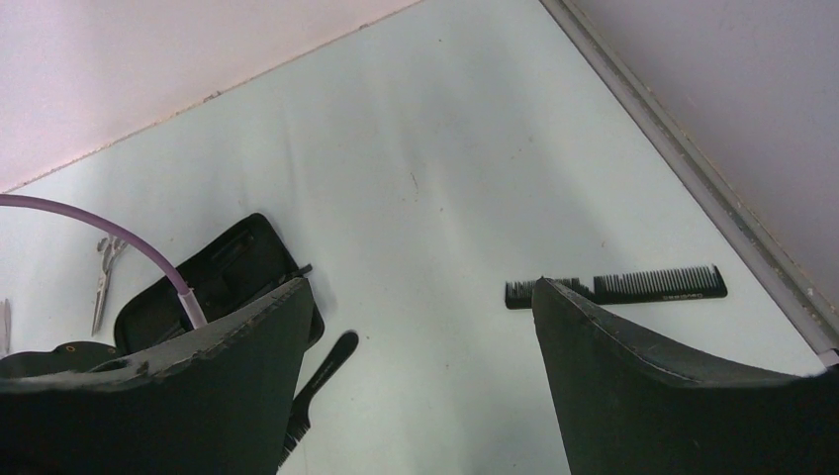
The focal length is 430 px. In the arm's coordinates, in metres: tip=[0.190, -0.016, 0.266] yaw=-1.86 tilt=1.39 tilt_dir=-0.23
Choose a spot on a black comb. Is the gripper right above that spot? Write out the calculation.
Black comb: pixel (692, 282)
Going straight down, the gripper lands at: (507, 397)
Offset right in the picture ~ 0.169 m
Offset up in the picture ~ 0.089 m
Picture right, in the arm's axes = (cos(yaw), sin(yaw)) = (cos(-1.86), sin(-1.86)) = (-0.285, -0.958)
Picture up, in the arm's axes = (-sin(yaw), cos(yaw)) = (0.958, -0.285)
Move = offset right * picture right + offset up * picture up = 0.169 * (-0.285, -0.958) + 0.089 * (0.958, -0.285) = (0.037, -0.187) m
Goal = tip + move = (0.190, -0.016) + (0.037, -0.187) = (0.227, -0.203) m
Distance to move = sqrt(0.037**2 + (-0.187)**2) = 0.191 m
Lined up (within 0.02 m)? 0.191 >= 0.02, so no
